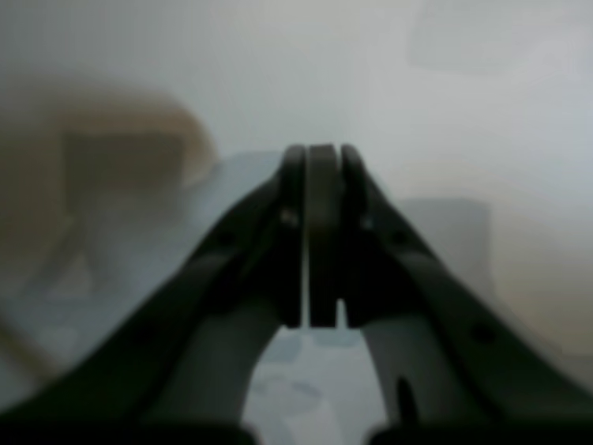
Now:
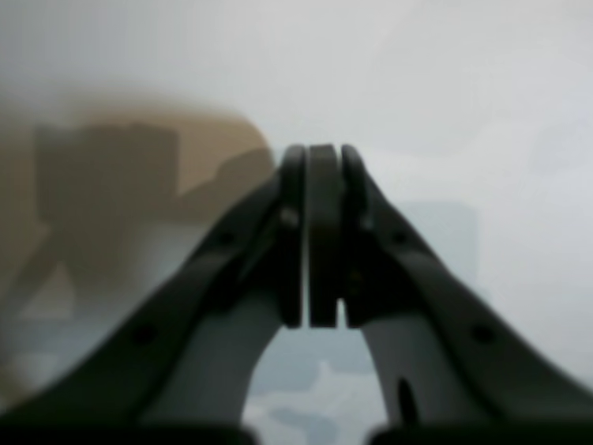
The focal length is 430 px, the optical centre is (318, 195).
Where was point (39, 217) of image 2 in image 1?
[64, 209]
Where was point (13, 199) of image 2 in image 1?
[42, 194]
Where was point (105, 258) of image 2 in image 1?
[122, 245]
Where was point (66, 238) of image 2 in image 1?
[88, 227]
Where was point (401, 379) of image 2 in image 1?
on the gripper
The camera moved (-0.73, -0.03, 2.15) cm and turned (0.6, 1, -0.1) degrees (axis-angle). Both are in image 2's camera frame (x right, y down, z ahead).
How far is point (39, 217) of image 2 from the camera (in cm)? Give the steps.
In image 1: (64, 209)
Lens distortion: small
Corrected for the turn = (64, 209) rotated by (-0.6, -1, 0.1) degrees = (54, 213)
Disparity in x = 54 - 39 = 15 px
Pixels from centre = 54 - 318 = -264 px
Depth = (focal length * move right - pixels from centre * move ahead) / disparity = (430 * (-0.73) - (-264) * 2.15) / 15 = (-313.9 - (-567.6)) / 15 = 253.7 / 15 = 16.9 cm
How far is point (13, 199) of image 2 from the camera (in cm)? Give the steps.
In image 1: (42, 194)
Lens distortion: small
Corrected for the turn = (42, 194) rotated by (-0.6, -1, 0.1) degrees = (31, 198)
Disparity in x = 31 - 13 = 18 px
Pixels from centre = 31 - 318 = -287 px
Depth = (focal length * move right - pixels from centre * move ahead) / disparity = (430 * (-0.73) - (-287) * 2.15) / 18 = (-313.9 - (-617.05)) / 18 = 303.15 / 18 = 16.8 cm
